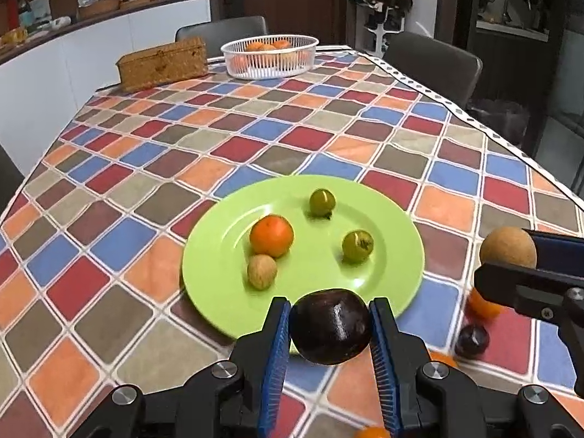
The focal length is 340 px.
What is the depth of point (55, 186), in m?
0.427
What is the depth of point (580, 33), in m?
0.931
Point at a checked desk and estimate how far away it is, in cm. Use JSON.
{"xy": [112, 315], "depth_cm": 25.8}
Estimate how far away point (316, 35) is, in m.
2.250
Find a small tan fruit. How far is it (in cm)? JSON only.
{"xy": [261, 271], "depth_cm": 27.8}
